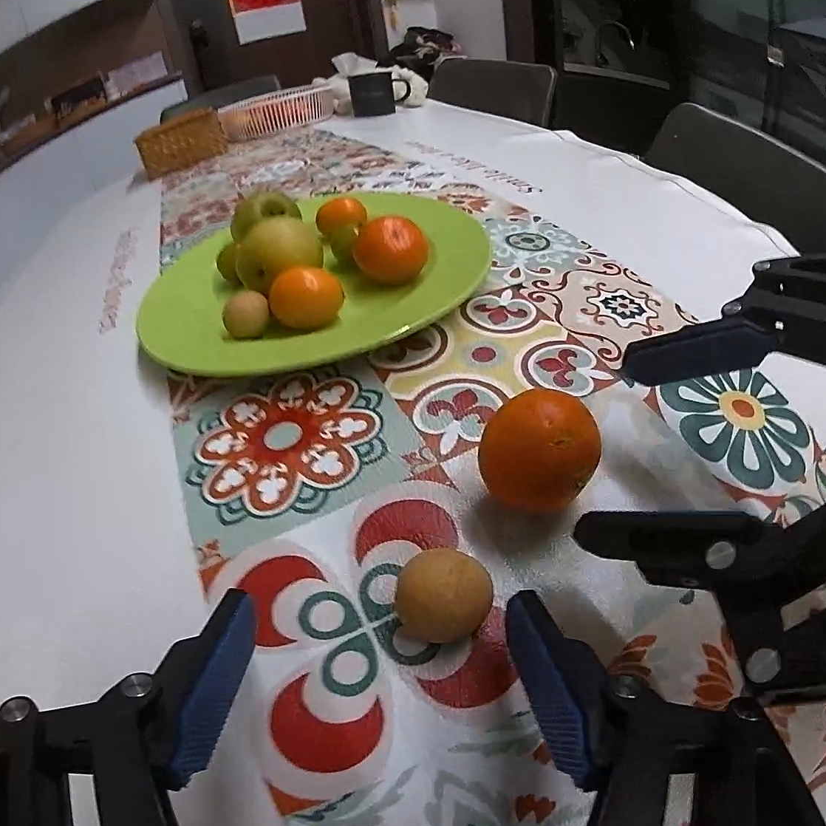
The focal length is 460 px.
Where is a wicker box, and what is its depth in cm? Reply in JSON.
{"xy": [181, 141], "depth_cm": 58.1}
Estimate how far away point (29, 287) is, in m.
0.41
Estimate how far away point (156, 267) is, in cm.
33.3
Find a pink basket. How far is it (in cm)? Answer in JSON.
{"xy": [279, 109], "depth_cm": 62.3}
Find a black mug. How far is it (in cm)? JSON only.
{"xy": [375, 93], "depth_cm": 62.1}
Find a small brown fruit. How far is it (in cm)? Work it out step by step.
Pixel: (443, 595)
Edges: (394, 591), (493, 601)
Span in pixels = sqrt((493 - 394)^2 + (601 - 591)^2) = 100 px
Actual span: about 2.8 cm
Depth = focal length * actual span / span in pixels = 460 * 2.8 / 100 = 12.9 cm
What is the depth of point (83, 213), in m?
0.62
